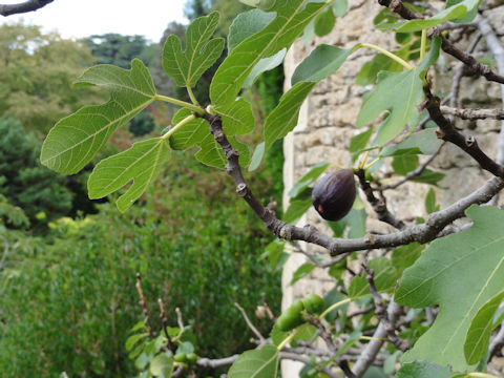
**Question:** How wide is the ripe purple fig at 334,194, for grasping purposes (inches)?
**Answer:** 1.6

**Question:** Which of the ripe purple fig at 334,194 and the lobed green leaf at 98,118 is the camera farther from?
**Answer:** ripe purple fig

